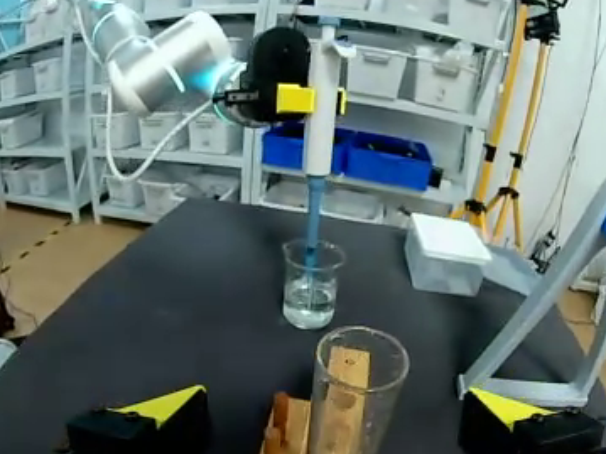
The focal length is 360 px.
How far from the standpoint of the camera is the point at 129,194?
216.1 cm

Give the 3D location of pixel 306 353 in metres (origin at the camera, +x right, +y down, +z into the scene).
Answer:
(0.002, 0.129, 0.349)

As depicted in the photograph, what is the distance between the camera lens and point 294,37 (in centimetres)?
36.6

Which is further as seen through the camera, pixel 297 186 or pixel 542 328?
pixel 297 186

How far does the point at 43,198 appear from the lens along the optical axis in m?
2.304

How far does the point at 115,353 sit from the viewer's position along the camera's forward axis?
1.041 feet

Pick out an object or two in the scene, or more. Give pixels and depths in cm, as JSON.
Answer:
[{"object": "tube", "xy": [350, 439], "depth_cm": 7.4}]

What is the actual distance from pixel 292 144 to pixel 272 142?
10.2cm

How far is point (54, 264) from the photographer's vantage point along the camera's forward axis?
5.764ft

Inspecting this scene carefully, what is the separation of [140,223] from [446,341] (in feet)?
7.498

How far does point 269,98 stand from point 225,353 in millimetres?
269

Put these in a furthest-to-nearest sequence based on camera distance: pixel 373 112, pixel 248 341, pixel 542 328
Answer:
pixel 373 112
pixel 542 328
pixel 248 341

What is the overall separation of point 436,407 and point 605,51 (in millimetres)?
2712

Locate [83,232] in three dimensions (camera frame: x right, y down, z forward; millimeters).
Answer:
(-1517, -8, 2125)

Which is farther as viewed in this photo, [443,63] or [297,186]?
[297,186]

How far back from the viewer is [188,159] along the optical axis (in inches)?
75.82

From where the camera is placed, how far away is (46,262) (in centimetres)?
175.8

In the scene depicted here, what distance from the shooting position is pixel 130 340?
0.338 m
